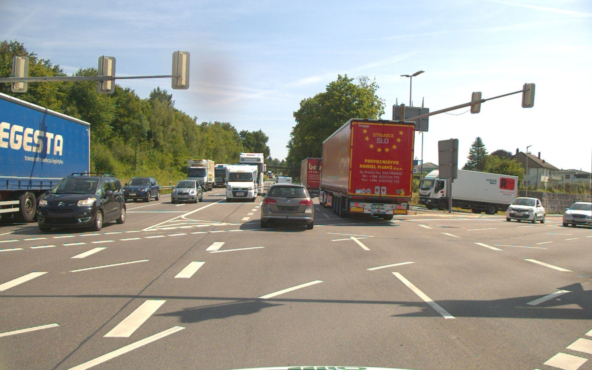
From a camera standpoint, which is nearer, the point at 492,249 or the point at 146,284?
the point at 146,284

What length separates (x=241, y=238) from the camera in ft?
43.0

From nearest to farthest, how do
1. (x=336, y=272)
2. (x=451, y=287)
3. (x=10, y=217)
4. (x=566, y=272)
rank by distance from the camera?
(x=451, y=287)
(x=336, y=272)
(x=566, y=272)
(x=10, y=217)

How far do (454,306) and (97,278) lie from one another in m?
5.28

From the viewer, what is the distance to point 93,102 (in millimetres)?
68314

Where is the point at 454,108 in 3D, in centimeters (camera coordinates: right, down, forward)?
(815, -371, 2651)

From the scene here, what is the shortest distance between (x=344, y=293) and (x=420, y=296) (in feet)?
3.52

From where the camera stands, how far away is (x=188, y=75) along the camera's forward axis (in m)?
18.5

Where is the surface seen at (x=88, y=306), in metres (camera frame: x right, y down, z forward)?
(-2.55, 1.43, 5.98)

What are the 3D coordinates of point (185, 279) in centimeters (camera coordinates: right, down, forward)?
(-177, 143, 766)

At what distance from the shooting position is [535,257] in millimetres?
11663

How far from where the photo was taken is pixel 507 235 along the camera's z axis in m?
17.7

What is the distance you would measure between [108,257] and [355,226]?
1043 centimetres

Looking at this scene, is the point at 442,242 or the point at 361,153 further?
the point at 361,153

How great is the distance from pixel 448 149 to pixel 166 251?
3012 centimetres

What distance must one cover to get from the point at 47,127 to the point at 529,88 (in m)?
20.2

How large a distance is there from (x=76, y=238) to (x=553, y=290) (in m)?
11.1

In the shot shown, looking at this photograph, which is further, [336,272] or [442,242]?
[442,242]

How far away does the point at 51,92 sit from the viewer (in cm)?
6262

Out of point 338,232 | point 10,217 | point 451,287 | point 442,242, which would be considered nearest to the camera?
point 451,287

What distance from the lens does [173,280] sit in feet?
25.1

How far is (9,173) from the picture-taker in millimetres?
15569

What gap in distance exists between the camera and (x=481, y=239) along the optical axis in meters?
15.5
